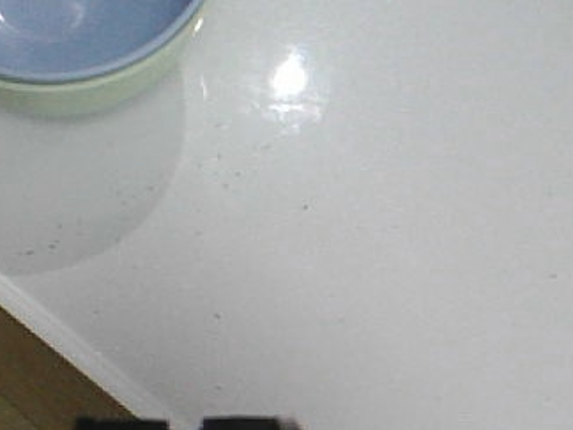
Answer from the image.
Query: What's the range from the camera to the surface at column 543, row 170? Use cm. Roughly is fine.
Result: 40 cm.
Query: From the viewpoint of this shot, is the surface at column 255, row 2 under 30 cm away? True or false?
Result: False.
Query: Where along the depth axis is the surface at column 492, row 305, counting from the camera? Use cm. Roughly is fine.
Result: 37 cm.
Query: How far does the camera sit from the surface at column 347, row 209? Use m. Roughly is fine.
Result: 0.37 m.
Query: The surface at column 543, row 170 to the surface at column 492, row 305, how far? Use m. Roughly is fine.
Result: 0.07 m.
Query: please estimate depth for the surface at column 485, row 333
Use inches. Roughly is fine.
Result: 14 in.
